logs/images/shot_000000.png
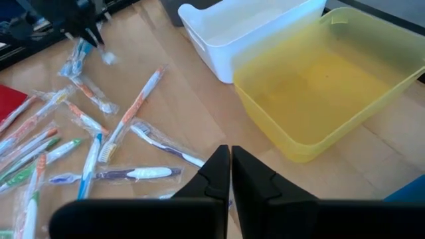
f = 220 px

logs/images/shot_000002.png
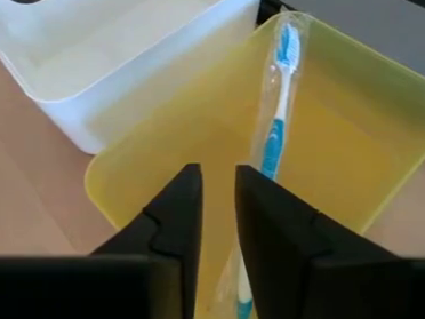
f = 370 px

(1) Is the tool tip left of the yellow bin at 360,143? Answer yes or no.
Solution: yes
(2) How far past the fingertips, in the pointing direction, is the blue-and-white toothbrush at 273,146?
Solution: Estimated 4.5 inches.
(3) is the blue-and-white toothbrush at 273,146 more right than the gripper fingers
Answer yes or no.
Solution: yes
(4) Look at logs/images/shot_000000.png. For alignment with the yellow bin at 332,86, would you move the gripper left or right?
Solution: Hmm, right.
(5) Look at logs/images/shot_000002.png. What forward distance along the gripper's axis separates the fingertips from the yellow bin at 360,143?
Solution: Approx. 5.8 inches.
